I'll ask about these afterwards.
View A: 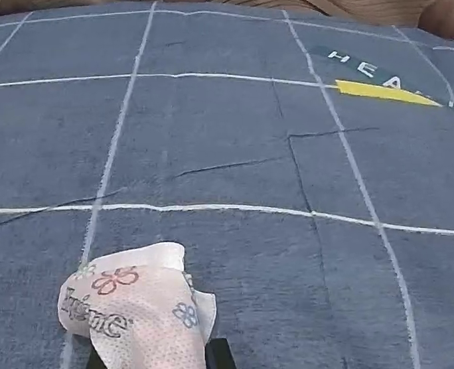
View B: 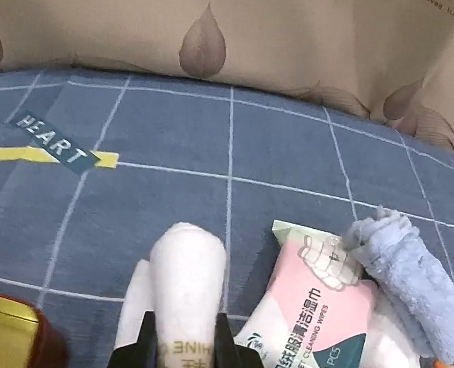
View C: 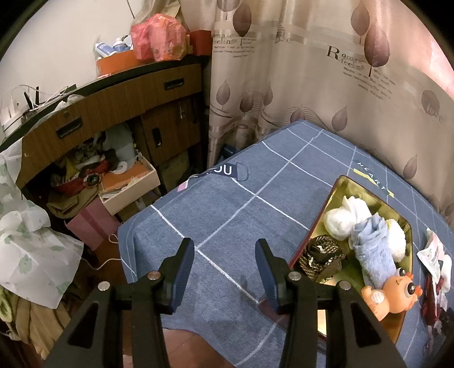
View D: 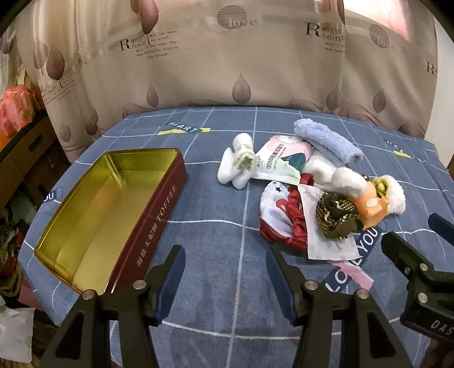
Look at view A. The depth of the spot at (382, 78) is twenty-nine centimetres.
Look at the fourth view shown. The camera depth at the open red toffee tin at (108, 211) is twenty-five centimetres.
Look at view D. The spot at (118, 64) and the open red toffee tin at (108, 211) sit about fifty-one centimetres from each other.
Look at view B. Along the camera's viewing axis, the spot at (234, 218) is twenty-five centimetres out.
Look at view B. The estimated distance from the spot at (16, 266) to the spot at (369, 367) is twenty-five centimetres.
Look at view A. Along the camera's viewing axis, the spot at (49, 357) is eleven centimetres out.
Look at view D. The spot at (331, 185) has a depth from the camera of twenty centimetres.
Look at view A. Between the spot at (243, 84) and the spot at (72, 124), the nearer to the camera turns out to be the spot at (72, 124).
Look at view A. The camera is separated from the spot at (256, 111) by twenty-three centimetres.
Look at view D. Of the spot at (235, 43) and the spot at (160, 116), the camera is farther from the spot at (160, 116).
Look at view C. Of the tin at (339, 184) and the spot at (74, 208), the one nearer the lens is the tin at (339, 184).
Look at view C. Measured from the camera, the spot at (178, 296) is seven centimetres away.
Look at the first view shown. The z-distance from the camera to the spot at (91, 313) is nine centimetres.
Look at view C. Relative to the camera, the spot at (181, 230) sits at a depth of twenty-one centimetres.
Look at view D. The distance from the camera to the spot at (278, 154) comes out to twenty-five centimetres.
